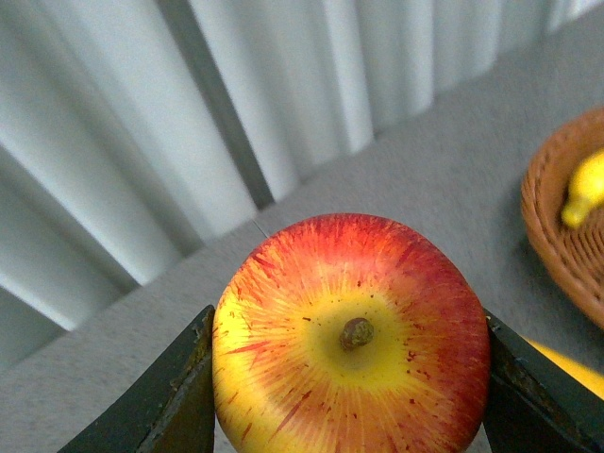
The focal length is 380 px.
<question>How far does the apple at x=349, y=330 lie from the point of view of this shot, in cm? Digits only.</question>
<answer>7.8</answer>
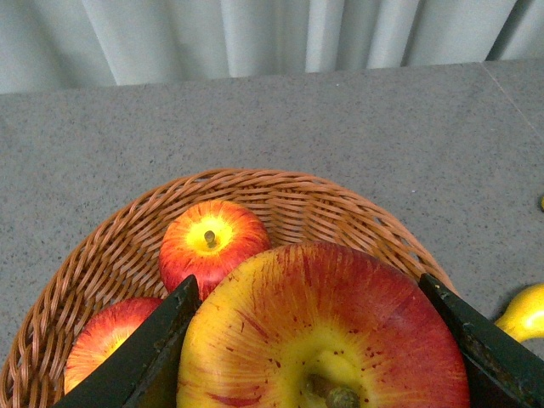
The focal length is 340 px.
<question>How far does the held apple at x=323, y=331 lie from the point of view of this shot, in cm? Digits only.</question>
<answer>7.2</answer>
